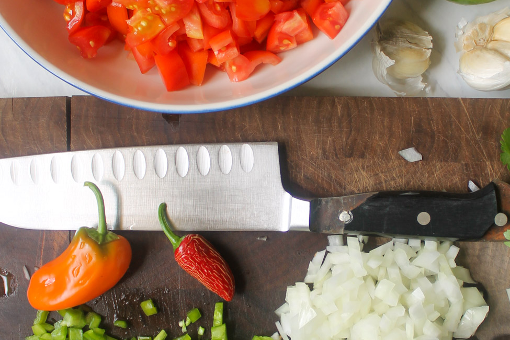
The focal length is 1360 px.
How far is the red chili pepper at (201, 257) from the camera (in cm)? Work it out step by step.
Edge pixels: (159, 222), (235, 289)
Real span ≈ 5.6 cm
Apparent span = √((235 − 159)² + (289 − 222)²) = 101 px
Distance from the camera = focal length × real span / apparent span = 1360 × 5.6 / 101 = 75.4 cm
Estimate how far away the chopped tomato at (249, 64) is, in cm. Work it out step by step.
Edge pixels: (229, 79), (278, 55)
Real span ≈ 2.9 cm
Apparent span = √((278 − 229)² + (79 − 55)²) = 55 px
Distance from the camera = focal length × real span / apparent span = 1360 × 2.9 / 55 = 71.7 cm
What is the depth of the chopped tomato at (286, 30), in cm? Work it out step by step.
Edge pixels: (266, 45), (312, 32)
Real span ≈ 2.6 cm
Apparent span = √((312 − 266)² + (45 − 32)²) = 48 px
Distance from the camera = focal length × real span / apparent span = 1360 × 2.6 / 48 = 73.7 cm
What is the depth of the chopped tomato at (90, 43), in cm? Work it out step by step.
Edge pixels: (81, 54), (110, 29)
Real span ≈ 2.1 cm
Apparent span = √((110 − 81)² + (54 − 29)²) = 38 px
Distance from the camera = focal length × real span / apparent span = 1360 × 2.1 / 38 = 75.2 cm
